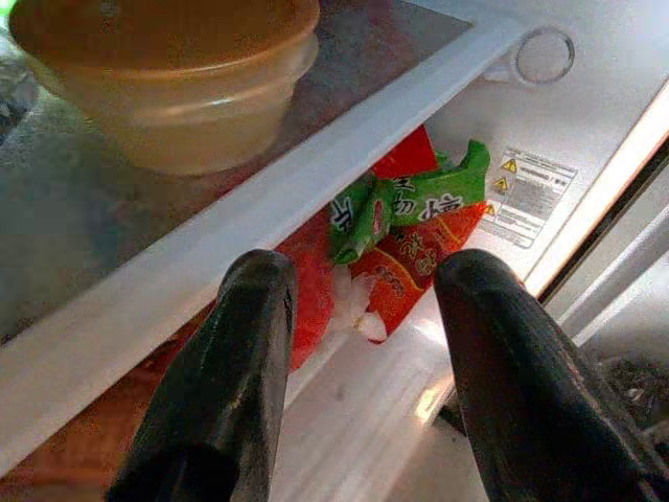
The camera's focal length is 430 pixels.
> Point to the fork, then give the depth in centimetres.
fork not found
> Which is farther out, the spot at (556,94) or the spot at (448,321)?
the spot at (556,94)
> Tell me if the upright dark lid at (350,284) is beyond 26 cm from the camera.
not in the image
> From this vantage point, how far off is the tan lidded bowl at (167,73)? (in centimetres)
14.7 cm
